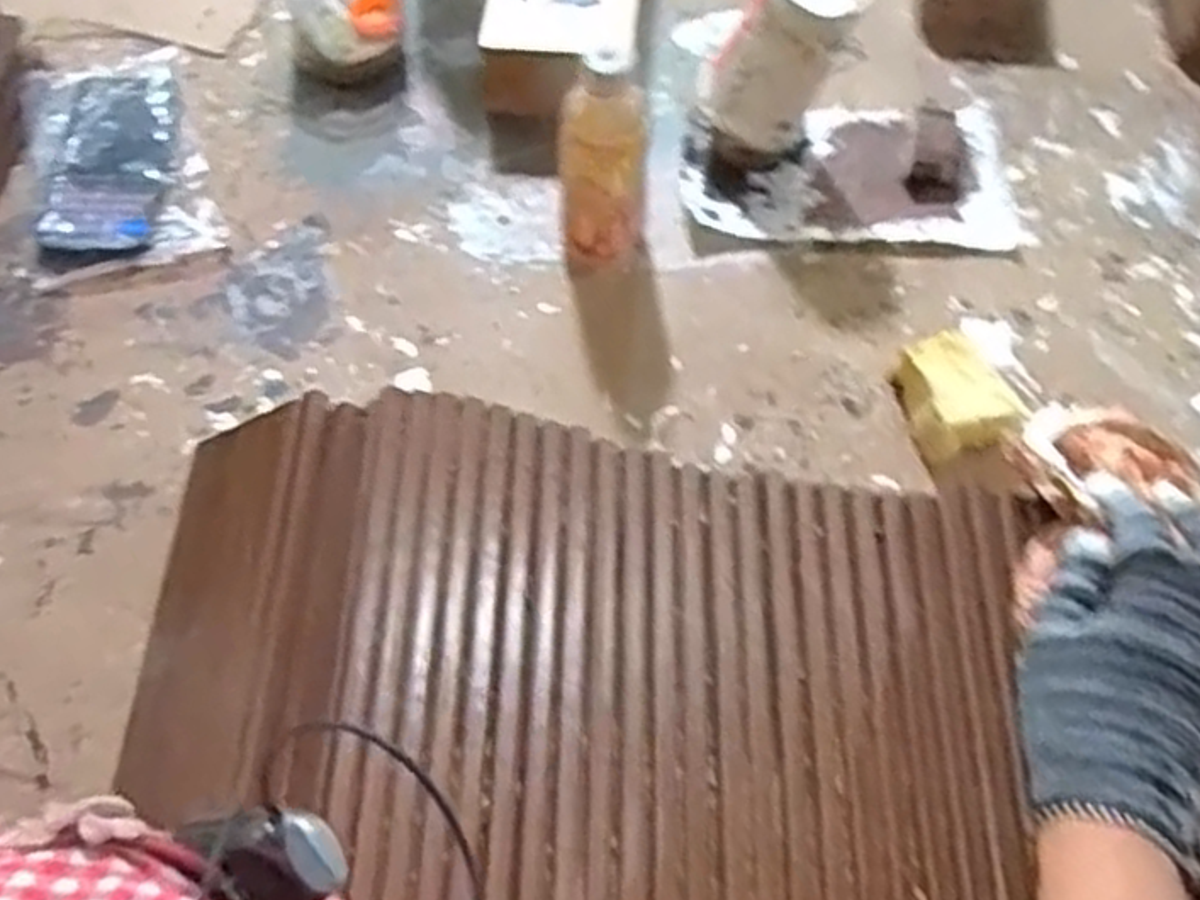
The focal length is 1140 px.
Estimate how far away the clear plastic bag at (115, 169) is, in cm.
85.2
